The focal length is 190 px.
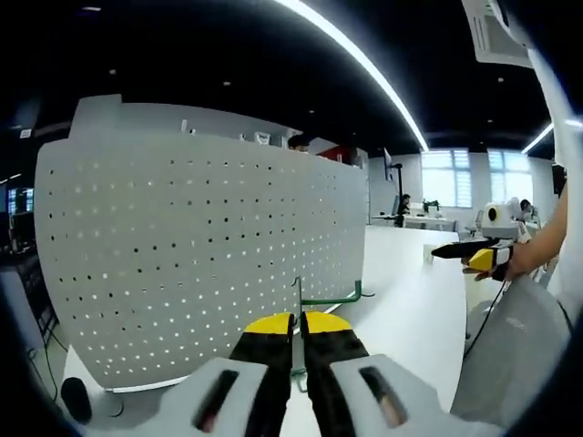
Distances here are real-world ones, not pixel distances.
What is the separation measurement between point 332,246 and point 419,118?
13.919 ft

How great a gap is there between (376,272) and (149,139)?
789 millimetres

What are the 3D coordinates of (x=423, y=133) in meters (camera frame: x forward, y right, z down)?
(3.526, 3.122, -2.151)

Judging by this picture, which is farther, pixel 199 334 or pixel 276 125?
pixel 276 125

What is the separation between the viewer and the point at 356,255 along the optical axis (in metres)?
0.526

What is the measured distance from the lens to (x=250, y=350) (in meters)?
0.066

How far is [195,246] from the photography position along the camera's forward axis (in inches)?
8.88

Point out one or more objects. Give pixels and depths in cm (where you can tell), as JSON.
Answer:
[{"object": "pegboard", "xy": [200, 256], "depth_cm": 23.1}, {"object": "green hook", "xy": [322, 301]}]

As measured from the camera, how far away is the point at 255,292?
296 mm

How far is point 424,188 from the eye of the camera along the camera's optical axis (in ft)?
15.497

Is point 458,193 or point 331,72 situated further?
point 458,193

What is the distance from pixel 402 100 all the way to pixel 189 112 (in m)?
3.221

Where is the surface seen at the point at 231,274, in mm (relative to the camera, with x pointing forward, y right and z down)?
(265, -91, 77)

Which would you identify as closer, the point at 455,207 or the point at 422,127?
the point at 422,127

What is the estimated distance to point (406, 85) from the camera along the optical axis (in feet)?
6.649

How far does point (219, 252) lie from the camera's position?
0.251 metres

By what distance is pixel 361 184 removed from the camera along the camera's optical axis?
52.0 centimetres

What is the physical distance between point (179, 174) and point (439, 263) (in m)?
0.985
